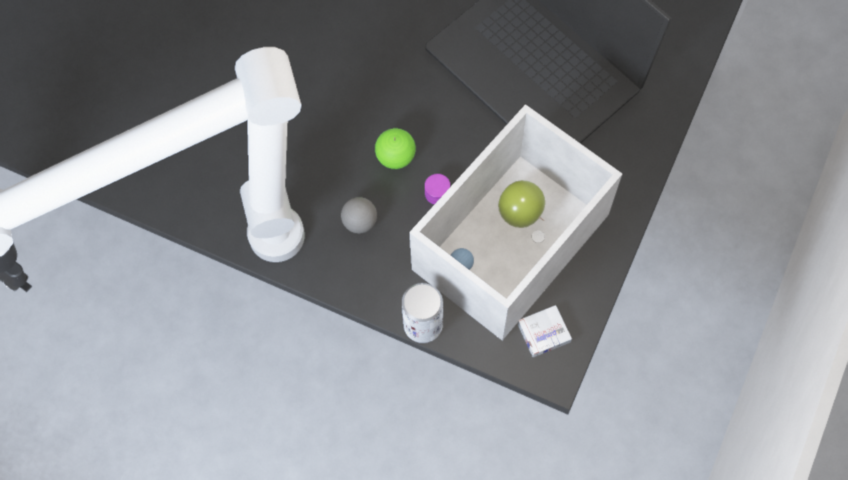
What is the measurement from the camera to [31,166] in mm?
2151

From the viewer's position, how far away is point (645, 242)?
290.1cm

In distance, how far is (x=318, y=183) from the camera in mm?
2130

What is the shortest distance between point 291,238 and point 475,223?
0.32 meters

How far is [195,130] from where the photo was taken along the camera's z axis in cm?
163.7

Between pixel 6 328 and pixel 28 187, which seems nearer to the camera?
pixel 28 187

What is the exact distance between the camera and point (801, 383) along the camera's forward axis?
2.04 meters

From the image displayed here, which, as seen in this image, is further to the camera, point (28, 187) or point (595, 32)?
point (595, 32)

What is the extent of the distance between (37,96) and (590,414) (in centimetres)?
139.5

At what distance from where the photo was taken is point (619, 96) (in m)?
2.17

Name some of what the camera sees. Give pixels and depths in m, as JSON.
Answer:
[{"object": "can", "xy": [422, 312], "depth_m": 1.909}]

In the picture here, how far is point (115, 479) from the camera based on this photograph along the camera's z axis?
2.70 metres

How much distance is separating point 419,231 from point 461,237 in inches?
7.43

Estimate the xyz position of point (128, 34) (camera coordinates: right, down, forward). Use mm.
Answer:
(-559, -389, 2252)

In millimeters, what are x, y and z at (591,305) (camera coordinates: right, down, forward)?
(287, 112, 2038)

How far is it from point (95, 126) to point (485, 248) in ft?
2.46

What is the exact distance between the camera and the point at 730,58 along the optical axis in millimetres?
3089

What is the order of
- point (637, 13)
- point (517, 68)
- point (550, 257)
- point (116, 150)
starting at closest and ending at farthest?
point (116, 150), point (550, 257), point (637, 13), point (517, 68)
